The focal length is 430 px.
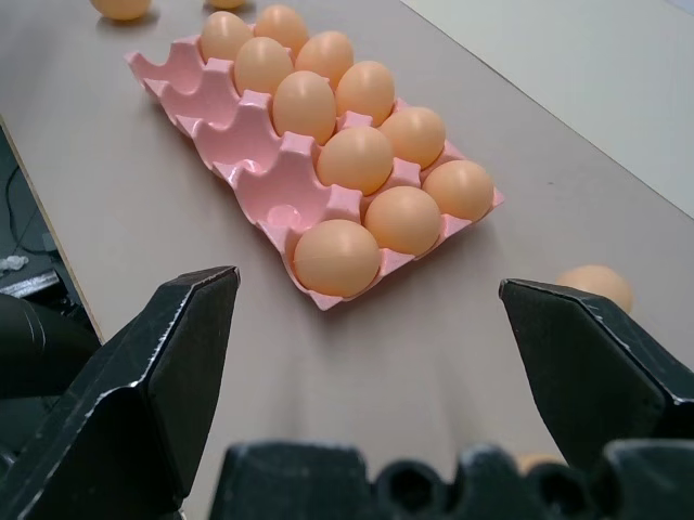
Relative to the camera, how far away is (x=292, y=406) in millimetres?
191

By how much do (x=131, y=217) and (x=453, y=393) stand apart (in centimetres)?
19.8

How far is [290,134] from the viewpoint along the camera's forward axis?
0.796ft

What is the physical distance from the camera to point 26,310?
1.334 feet

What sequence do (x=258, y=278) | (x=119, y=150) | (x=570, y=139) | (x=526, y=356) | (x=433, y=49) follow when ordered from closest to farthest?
(x=526, y=356) → (x=258, y=278) → (x=119, y=150) → (x=570, y=139) → (x=433, y=49)

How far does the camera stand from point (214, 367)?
0.083 meters

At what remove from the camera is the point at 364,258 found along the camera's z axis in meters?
0.195

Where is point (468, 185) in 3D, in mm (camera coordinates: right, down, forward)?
(69, -40, 234)

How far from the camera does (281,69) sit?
0.888 feet

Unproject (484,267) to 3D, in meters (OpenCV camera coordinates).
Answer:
(0.083, 0.005, 0.251)

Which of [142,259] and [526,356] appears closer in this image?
[526,356]

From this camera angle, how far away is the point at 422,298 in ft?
0.768

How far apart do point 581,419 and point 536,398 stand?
16mm

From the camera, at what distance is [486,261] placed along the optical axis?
0.254m

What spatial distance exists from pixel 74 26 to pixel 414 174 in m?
0.317

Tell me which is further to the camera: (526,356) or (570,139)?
(570,139)

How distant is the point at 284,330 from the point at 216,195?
0.102 m

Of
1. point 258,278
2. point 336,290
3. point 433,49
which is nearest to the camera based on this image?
point 336,290

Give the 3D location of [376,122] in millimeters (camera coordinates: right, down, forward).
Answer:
(22, -88, 275)

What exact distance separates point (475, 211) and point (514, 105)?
185mm

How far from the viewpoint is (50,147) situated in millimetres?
266

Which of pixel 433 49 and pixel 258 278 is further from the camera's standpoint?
pixel 433 49
